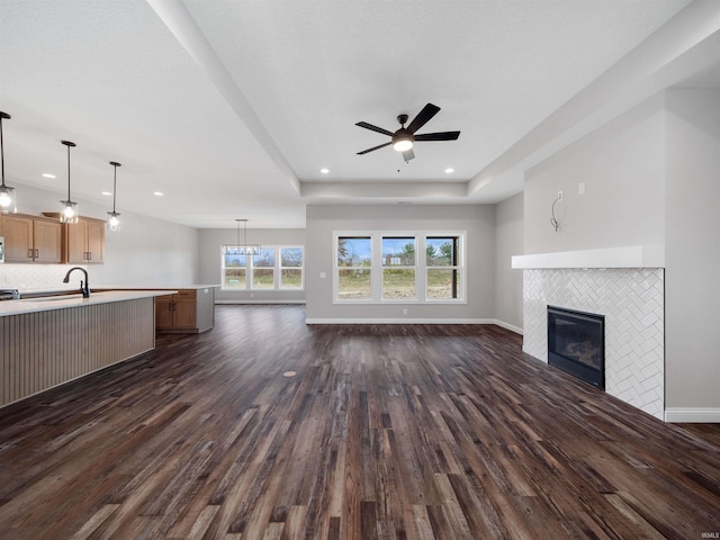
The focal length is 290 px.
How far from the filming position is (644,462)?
6.18ft

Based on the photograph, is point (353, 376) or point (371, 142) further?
point (371, 142)

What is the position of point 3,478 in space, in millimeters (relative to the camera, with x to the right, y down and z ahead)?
(-2113, 1238, 1728)

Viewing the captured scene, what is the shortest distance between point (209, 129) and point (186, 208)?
4927mm

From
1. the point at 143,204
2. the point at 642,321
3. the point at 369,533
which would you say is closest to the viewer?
the point at 369,533

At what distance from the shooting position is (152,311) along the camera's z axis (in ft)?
15.3

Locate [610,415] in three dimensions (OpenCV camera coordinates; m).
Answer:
(2.16, 1.26, 2.51)

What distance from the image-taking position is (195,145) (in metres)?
3.45

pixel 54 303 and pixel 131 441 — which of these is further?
pixel 54 303

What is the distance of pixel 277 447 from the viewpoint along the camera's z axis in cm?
204

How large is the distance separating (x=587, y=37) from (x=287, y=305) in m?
9.67

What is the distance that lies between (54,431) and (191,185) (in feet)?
13.3

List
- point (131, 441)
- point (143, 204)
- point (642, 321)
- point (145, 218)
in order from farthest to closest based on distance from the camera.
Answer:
1. point (145, 218)
2. point (143, 204)
3. point (642, 321)
4. point (131, 441)

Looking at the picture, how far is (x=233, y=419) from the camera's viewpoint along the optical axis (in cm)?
244

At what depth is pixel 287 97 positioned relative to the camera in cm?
298

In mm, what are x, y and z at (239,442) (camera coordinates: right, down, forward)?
(-871, 1244, 2098)

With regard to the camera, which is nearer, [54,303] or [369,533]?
[369,533]

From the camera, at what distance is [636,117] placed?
8.77 ft

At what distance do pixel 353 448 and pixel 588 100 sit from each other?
3.76 metres

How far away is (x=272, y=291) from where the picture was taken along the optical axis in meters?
10.7

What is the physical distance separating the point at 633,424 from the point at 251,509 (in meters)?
2.92

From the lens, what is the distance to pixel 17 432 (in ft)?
7.33

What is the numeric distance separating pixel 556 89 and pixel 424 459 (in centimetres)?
353
